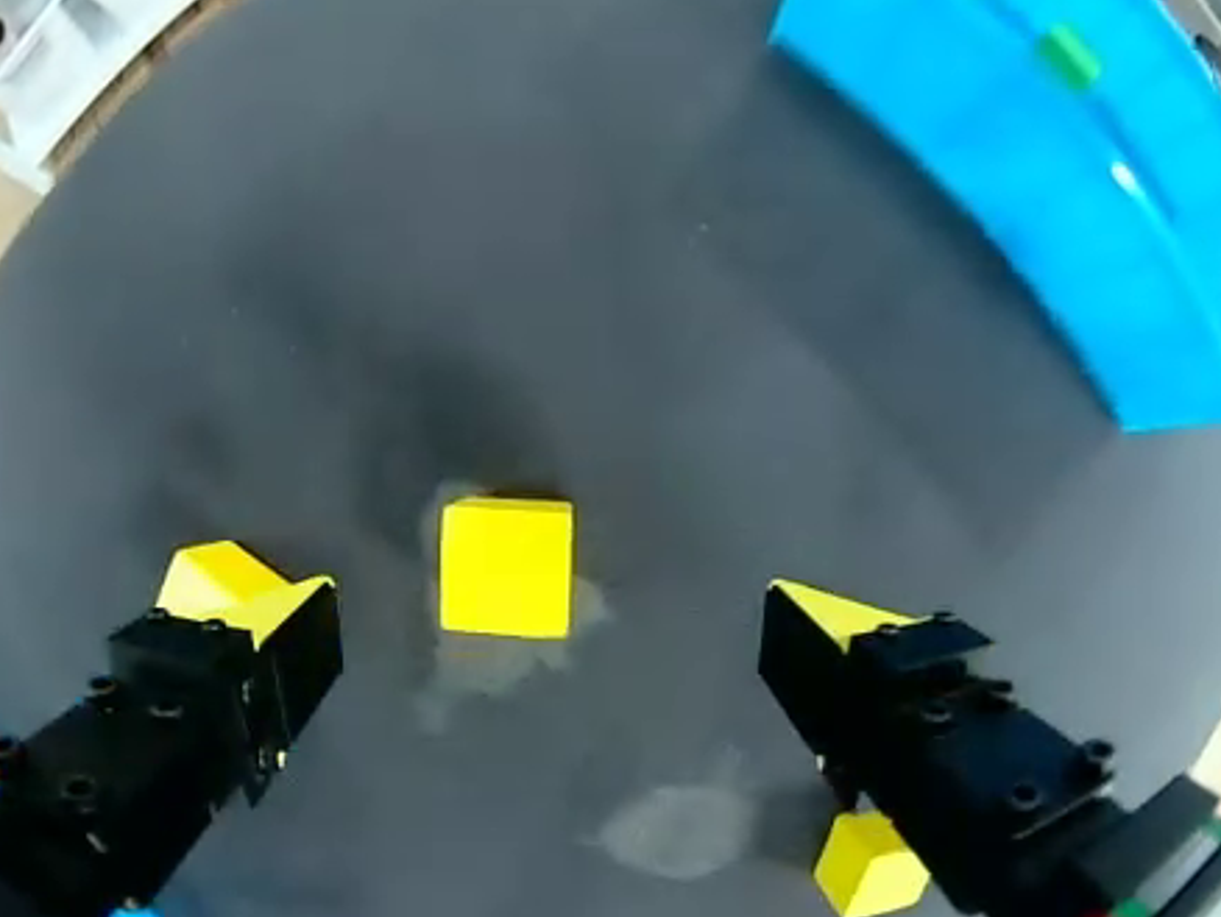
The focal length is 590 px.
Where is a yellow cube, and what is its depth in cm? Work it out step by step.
Location: (505, 544)
Edges: (440, 565), (571, 569)
Size in pixels = √((571 - 440)² + (569 - 565)²) = 131 px
Real size ≈ 3.0 cm
Depth = focal length · real size / size in pixels = 590 · 3.0 / 131 = 13.5 cm
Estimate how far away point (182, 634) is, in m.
0.069
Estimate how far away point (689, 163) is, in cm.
17.6
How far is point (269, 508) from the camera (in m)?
0.162
